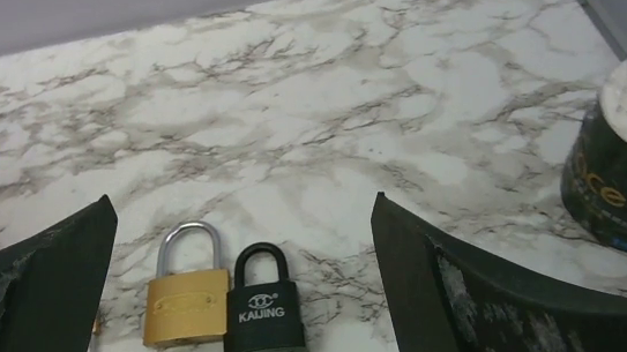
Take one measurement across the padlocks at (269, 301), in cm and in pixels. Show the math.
Actual size ≈ 5.0 cm
Opposite edges: (228, 307), (298, 297)
Size in the image = √((298 - 228)² + (307 - 297)²) = 71 px
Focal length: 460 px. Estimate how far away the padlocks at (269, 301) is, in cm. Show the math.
Depth = focal length × actual size / size in the image = 460 × 5.0 / 71 = 32.4 cm
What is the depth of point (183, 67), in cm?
53.4
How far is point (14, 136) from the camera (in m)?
0.530
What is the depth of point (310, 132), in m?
0.433
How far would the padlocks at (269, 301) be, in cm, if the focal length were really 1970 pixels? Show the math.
Depth = focal length × actual size / size in the image = 1970 × 5.0 / 71 = 138.7 cm
